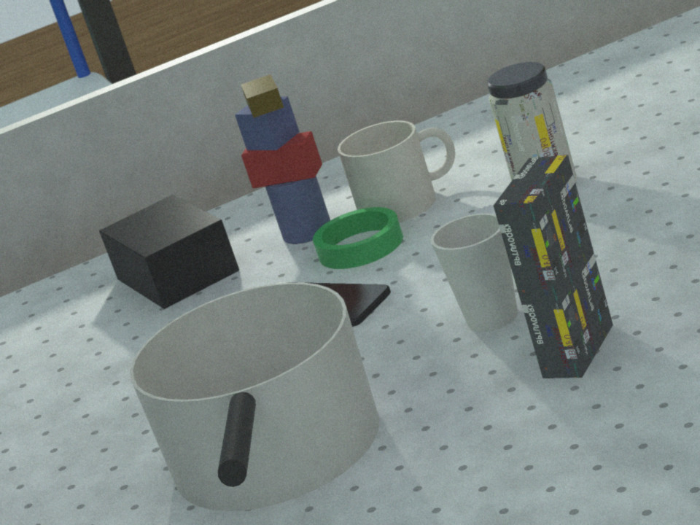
Query: depth from camera for the pot at (283,410)
(in meters) A rough figure will do. Leave out the unit.
Result: 1.6
Query: What's the camera depth reading for the box at (554,266) (meters)? A rough figure will do. Leave out the unit.
Result: 1.6
Query: Where along the depth axis is the point at (460,485), counting from the camera (meters)? A rough figure will do. Leave out the unit.
Result: 1.6
Query: Roughly how far is the point at (311,338) from the pot at (283,410) in the actual scene (meters)? A rough figure will do. Leave out the unit.
Result: 0.2
Query: Give the depth of the mug at (392,167) relative to the camera. (in meters) A rough figure will do. Leave out the unit.
Result: 2.1
Query: Say how far the box at (554,266) is from the point at (343,260). (in meters) A rough figure will do. Leave out the unit.
Result: 0.4
Query: Give the 3D distance separating the point at (460,485) and the mug at (392,167). (in meters) A rough figure will do. Leave out the unit.
Result: 0.6
Query: What's the distance from my viewpoint to the point at (343,260) (meters)? A rough figure will do. Leave out the unit.
Result: 2.0
